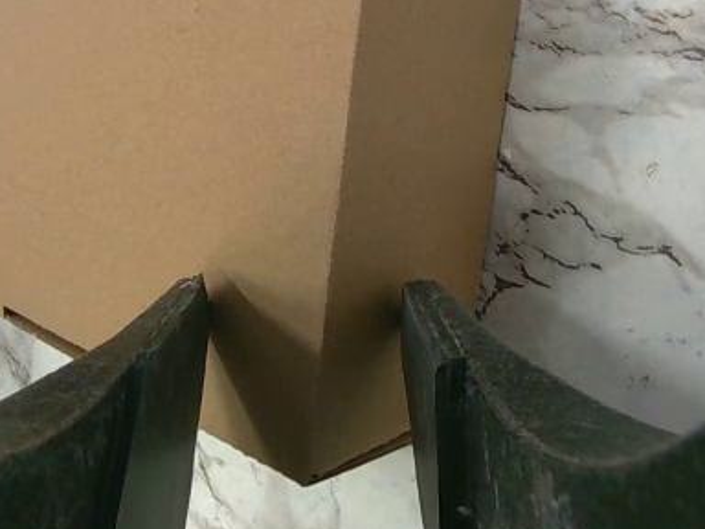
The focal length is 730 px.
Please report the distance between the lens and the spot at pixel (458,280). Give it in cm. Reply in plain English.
The camera is separated from the spot at pixel (458,280) by 17.0 centimeters.
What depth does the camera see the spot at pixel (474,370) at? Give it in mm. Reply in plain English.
Measured from the camera, the spot at pixel (474,370) is 96 millimeters away.
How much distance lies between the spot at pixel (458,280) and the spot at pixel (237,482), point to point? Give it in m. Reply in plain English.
As the crow flies, the spot at pixel (458,280) to the spot at pixel (237,482) is 0.120 meters.
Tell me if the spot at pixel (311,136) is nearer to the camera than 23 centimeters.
Yes.
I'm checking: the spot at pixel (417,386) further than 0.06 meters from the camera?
Yes.
